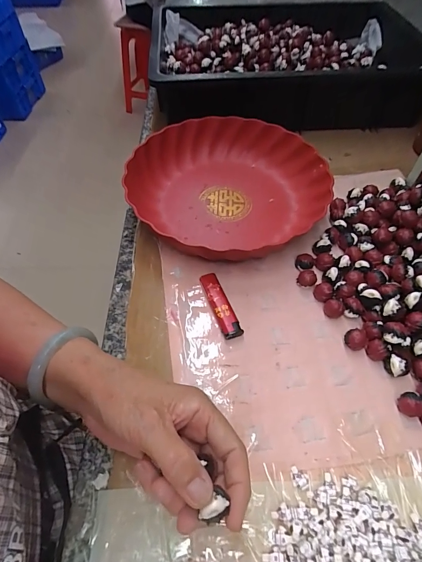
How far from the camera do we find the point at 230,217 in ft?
1.364

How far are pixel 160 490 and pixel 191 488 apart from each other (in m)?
0.030

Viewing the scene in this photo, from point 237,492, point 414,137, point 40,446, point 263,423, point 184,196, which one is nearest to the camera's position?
point 237,492

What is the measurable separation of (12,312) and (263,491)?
25.2cm

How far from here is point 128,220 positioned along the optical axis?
429 millimetres

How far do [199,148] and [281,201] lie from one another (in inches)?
5.83

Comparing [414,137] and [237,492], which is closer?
[237,492]

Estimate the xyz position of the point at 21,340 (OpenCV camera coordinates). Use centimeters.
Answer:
(-15.2, 4.8, 26.0)

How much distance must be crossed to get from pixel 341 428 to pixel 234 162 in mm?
373

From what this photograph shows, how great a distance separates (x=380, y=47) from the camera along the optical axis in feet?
2.232

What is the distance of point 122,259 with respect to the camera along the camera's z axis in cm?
38.5

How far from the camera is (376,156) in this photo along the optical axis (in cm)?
51.6

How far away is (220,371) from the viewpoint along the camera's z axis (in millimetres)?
297

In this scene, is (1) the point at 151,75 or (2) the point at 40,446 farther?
(1) the point at 151,75

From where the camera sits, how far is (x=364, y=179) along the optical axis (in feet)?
1.589

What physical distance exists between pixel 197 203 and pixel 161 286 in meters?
0.138

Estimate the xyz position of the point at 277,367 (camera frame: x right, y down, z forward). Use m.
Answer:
(0.061, 0.080, 0.300)

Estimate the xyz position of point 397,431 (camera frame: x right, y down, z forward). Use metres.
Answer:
(0.156, 0.126, 0.271)

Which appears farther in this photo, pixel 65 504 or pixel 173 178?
pixel 173 178

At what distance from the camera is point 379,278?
33.4 cm

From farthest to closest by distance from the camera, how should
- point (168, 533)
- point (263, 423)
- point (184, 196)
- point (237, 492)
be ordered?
point (184, 196) → point (263, 423) → point (168, 533) → point (237, 492)

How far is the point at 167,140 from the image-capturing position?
456 mm

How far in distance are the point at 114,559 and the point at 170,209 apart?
34.8 centimetres
